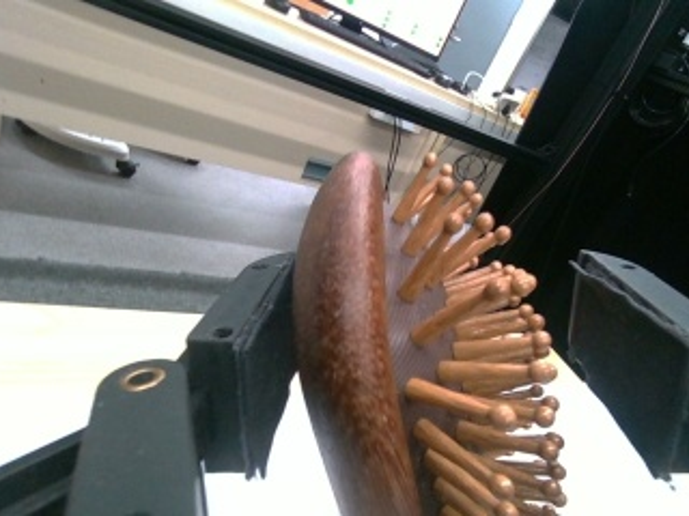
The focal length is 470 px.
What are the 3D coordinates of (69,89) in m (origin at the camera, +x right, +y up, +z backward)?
(-0.615, 0.382, -1.109)

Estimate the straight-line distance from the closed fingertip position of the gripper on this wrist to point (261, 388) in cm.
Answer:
5.1

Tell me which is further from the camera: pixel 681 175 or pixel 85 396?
pixel 681 175

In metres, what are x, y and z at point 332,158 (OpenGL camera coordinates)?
(-0.032, 0.300, -1.411)

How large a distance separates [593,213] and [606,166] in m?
0.15

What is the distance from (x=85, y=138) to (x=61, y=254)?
0.53m

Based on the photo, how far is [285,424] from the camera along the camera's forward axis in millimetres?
296

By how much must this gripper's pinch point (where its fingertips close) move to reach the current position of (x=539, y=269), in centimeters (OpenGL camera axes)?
(59.6, -3.0, -131.2)

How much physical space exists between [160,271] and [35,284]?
0.944 ft

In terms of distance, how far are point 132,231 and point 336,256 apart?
1.53 meters

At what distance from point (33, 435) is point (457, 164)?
1.47 meters

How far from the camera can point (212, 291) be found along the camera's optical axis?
4.475 feet

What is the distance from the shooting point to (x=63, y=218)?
1.38 m

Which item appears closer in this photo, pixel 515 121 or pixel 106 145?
pixel 515 121

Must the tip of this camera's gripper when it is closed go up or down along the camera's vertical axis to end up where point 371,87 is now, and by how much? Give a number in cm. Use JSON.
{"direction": "up", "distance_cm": 37.0}

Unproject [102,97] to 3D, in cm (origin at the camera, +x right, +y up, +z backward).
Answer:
(-56.1, 37.4, -114.0)

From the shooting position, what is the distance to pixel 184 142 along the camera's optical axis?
4.143 ft

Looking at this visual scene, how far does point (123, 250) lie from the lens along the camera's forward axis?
1365 mm

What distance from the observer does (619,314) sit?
0.08m

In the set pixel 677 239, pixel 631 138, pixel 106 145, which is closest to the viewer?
pixel 677 239

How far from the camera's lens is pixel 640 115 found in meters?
1.19

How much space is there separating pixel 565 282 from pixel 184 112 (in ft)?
3.86

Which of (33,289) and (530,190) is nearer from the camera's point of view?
(33,289)

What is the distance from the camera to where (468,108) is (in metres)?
1.42

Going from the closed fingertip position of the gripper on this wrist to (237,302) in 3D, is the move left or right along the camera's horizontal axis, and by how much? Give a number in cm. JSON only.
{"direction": "left", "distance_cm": 3.8}

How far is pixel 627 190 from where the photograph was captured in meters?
1.28

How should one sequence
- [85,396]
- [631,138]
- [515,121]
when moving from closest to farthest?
1. [85,396]
2. [631,138]
3. [515,121]
